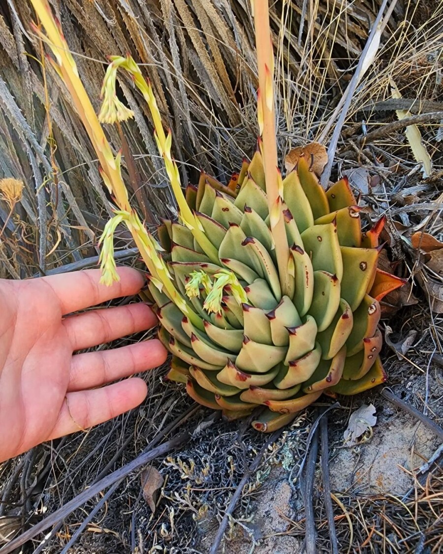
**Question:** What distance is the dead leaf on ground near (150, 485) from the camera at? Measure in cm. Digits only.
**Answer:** 62.3

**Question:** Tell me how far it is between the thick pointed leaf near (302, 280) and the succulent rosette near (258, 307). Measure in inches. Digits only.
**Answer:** 1.6

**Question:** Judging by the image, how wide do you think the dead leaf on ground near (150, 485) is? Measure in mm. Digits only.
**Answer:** 18

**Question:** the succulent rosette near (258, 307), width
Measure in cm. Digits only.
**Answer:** 19.4

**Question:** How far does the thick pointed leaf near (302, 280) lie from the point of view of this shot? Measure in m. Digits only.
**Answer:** 0.586

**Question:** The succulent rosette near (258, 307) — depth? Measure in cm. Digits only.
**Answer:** 59.1

